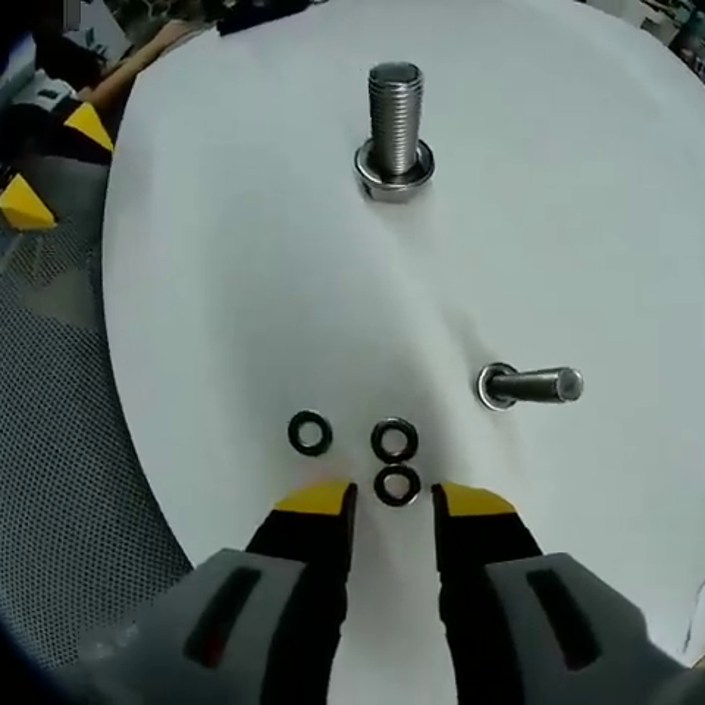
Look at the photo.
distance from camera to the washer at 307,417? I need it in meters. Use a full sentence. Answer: The estimated depth of the washer at 307,417 from the camera is 0.127 meters.
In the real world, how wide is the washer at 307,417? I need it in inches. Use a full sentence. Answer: The true width of the washer at 307,417 is 0.8 inches.
